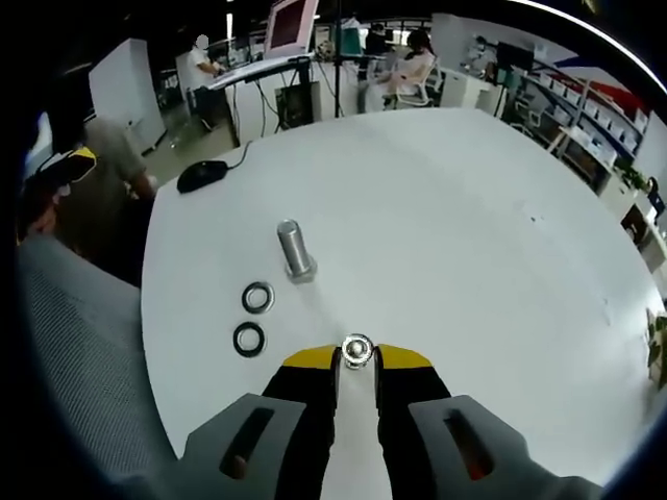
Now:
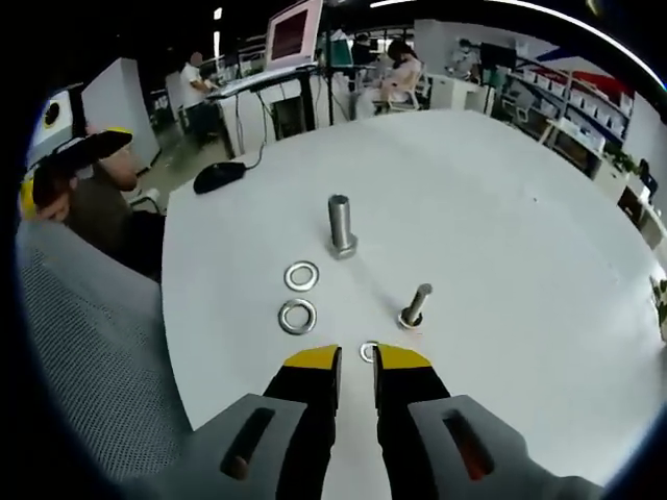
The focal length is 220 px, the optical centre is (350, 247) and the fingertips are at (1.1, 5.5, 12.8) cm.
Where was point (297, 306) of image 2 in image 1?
[251, 329]
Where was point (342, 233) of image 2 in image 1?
[297, 259]
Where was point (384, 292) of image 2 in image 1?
[337, 320]
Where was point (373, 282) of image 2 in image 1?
[327, 310]
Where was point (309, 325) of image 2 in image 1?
[260, 348]
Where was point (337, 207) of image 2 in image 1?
[287, 236]
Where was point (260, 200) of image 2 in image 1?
[238, 203]
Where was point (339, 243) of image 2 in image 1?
[295, 267]
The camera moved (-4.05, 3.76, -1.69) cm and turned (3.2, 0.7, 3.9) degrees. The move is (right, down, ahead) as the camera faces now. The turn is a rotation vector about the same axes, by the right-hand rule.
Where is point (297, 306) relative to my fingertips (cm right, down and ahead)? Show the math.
In image 1: (251, 329)
Lens distortion: too large to triangulate
Depth by eye ≈ 19.3 cm
Right of the camera ≈ -4.9 cm
Down from the camera ≈ 5.5 cm
Offset = (right, down, depth) - fingertips = (-4.9, 5.5, 19.3) - (1.1, 5.5, 12.8) = (-6.0, 0.0, 6.5) cm
If I closed now, would that point be between the fingertips? no
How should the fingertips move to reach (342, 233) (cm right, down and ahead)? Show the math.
In image 1: (297, 259)
Lens distortion: small
Without the rotation = (297, 259) rotated by (-3.2, -0.7, -3.9) degrees = (295, 275)
Shift in x = 295 - 342 = -47 px
Pixels from centre = 295 - 350 = -55 px
Depth = (focal length · move right - pixels from centre · move ahead) / shift = (220 · (-4.05) - (-55) · (-1.69)) / (-47) = (-891 - 92.95) / (-47) = -983.95 / (-47) = 20.9 cm
Right of the camera = (x - centre x) · depth / focal length = (342 - 350) · 20.9 / 220 = -0.8 cm
Down from the camera = (y - centre y) · depth / focal length = (233 - 247) · 20.9 / 220 = -1.3 cm
Offset = (right, down, depth) - fingertips = (-0.8, -1.3, 20.9) - (1.1, 5.5, 12.8) = (-1.9, -6.8, 8.1) cm
If I closed now, would that point be between the fingertips? no
